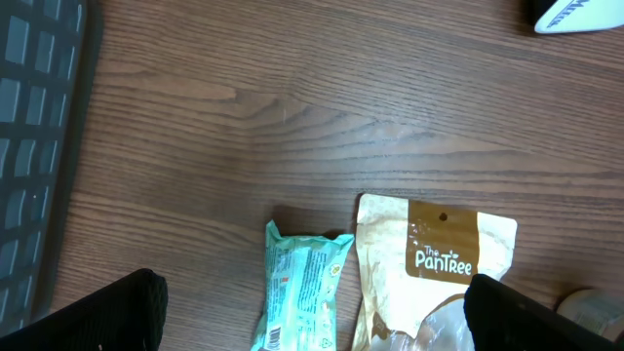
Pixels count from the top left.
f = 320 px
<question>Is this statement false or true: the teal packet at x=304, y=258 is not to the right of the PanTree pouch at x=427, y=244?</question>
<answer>true</answer>
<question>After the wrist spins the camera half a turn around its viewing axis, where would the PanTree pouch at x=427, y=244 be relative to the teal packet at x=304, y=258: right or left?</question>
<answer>left</answer>
